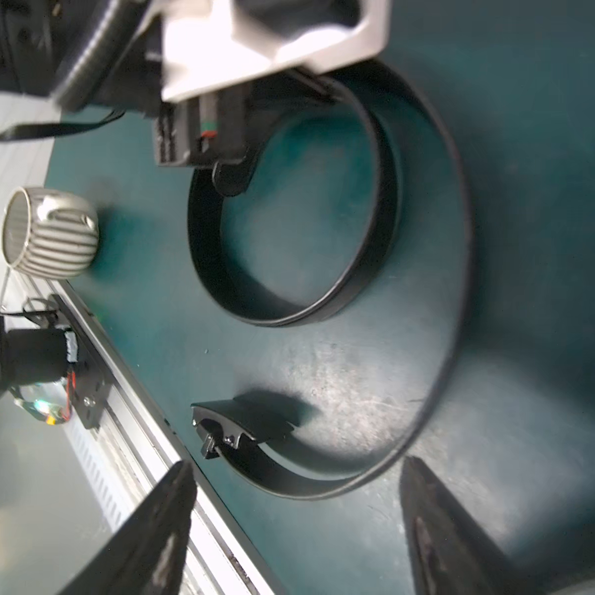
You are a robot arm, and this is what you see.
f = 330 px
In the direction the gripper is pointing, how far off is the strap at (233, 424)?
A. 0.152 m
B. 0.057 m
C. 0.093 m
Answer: C. 0.093 m
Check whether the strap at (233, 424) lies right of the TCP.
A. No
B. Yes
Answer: A. No
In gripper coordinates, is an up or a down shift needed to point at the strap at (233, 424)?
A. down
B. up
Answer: A. down
